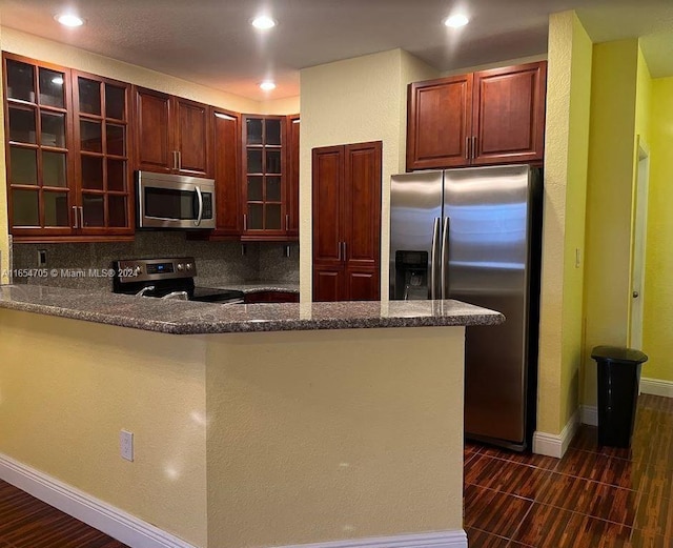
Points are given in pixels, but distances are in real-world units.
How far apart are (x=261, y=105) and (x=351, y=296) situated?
90.4 inches

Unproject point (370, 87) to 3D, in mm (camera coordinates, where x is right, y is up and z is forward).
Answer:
(239, 1303, 3762)

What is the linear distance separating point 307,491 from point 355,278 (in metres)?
2.09

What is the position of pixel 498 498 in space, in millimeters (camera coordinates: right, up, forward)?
(795, -1095, 2629)

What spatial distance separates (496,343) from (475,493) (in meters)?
0.90

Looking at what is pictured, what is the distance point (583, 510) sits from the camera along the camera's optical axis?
2512 millimetres

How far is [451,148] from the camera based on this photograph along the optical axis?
3523 millimetres

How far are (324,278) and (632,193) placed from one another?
217 cm

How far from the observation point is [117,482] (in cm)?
219

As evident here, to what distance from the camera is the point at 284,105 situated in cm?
499

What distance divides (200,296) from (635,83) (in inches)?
132

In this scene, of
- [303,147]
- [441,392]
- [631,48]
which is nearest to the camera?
[441,392]

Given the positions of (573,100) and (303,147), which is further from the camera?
(303,147)

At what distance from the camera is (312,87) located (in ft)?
13.3

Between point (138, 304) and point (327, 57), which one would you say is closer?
point (138, 304)

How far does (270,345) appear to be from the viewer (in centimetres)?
188

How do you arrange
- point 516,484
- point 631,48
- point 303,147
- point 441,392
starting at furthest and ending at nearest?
point 303,147
point 631,48
point 516,484
point 441,392

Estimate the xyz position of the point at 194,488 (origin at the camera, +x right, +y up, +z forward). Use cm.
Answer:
(-51, -76, 191)

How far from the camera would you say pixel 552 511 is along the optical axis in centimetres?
250

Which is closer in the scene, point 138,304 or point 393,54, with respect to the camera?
point 138,304

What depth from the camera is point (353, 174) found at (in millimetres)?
3859

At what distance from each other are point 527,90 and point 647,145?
149cm

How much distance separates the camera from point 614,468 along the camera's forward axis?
299 centimetres
